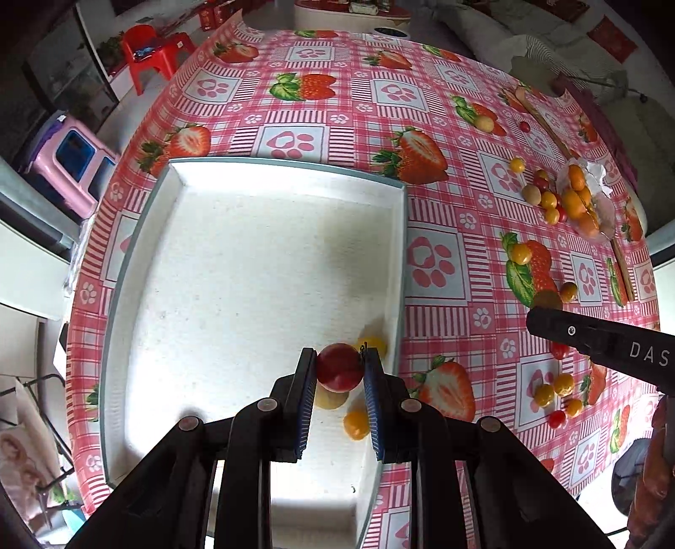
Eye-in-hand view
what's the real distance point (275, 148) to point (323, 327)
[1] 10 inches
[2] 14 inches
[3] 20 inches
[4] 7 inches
4
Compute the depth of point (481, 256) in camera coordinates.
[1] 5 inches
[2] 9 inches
2
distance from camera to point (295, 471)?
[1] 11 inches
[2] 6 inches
2
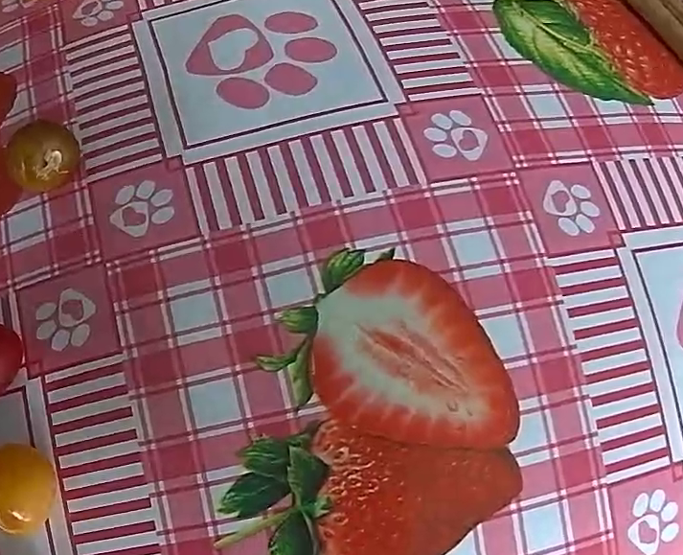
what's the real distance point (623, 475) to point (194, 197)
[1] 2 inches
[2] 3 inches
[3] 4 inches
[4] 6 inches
4
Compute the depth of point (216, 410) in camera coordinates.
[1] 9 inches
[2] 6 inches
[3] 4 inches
2
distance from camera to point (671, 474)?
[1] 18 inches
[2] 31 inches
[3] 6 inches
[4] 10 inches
3
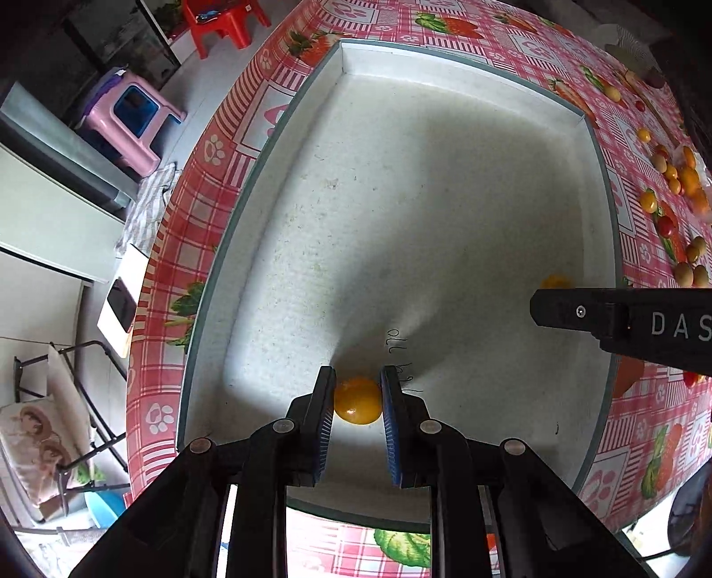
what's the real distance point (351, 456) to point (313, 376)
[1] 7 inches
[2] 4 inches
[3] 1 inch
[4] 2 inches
4
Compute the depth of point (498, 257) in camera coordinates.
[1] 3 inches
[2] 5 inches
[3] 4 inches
2
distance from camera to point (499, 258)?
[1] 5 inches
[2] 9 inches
1
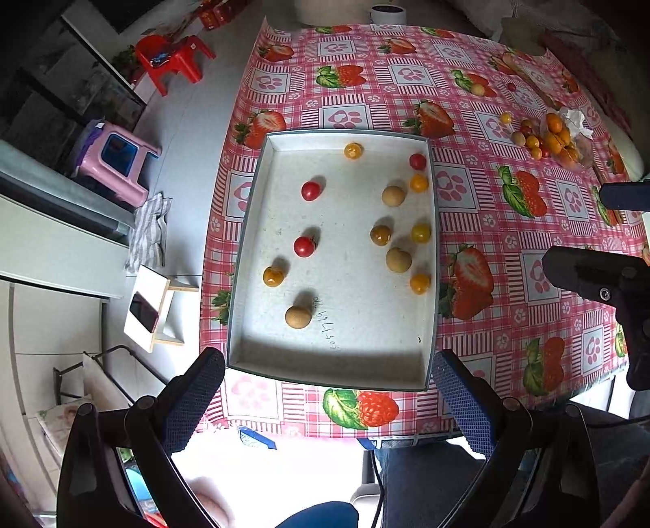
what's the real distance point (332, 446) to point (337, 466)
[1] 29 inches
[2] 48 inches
1
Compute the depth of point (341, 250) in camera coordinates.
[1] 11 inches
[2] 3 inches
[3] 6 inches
1
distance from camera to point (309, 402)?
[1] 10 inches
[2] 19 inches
1
